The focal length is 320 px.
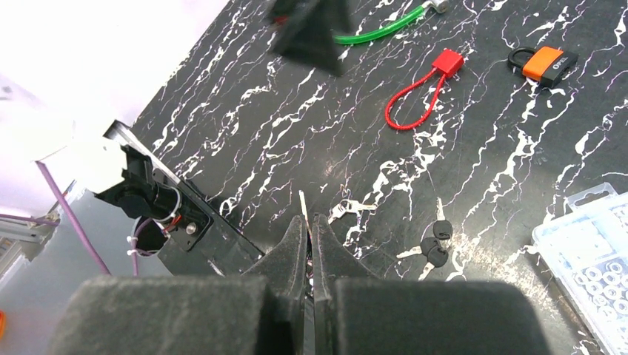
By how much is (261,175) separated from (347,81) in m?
0.213

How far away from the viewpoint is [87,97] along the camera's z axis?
26.81 inches

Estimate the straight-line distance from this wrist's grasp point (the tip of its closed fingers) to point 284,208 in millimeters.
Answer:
348

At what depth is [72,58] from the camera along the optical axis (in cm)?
63.0

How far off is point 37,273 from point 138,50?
1.712 ft

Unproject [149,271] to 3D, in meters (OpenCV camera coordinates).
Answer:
(-0.285, 0.158, 0.552)

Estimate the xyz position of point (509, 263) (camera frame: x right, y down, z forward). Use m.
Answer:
(0.218, 0.093, 0.356)

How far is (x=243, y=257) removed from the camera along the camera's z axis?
0.493 meters

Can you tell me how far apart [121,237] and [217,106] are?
31.3 cm

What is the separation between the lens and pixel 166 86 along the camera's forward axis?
0.731 m

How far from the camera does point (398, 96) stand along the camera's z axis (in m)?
0.487

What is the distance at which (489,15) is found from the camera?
18.89 inches

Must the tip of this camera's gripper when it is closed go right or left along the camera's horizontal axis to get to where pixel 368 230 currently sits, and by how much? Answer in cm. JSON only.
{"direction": "right", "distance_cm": 7.4}

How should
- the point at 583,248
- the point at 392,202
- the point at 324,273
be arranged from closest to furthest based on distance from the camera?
the point at 324,273, the point at 583,248, the point at 392,202

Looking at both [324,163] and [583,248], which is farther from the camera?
[324,163]

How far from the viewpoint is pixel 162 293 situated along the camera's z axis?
0.108 ft

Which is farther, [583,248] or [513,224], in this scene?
[513,224]

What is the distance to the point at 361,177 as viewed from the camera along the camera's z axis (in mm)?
463

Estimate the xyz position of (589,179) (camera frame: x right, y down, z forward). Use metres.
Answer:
(0.309, -0.002, 0.357)

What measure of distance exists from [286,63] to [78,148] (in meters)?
0.372

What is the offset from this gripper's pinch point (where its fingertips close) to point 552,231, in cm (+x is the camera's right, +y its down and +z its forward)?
(24.2, 3.3, 17.2)

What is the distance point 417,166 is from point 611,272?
22.3 centimetres

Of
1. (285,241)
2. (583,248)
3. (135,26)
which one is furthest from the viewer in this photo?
(135,26)

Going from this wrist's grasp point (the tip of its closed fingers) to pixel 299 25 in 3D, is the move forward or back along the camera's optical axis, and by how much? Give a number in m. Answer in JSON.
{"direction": "forward", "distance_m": 0.139}

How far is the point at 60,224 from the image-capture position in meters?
0.699

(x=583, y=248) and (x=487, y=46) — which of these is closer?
(x=583, y=248)

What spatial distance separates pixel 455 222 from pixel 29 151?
49.9 cm
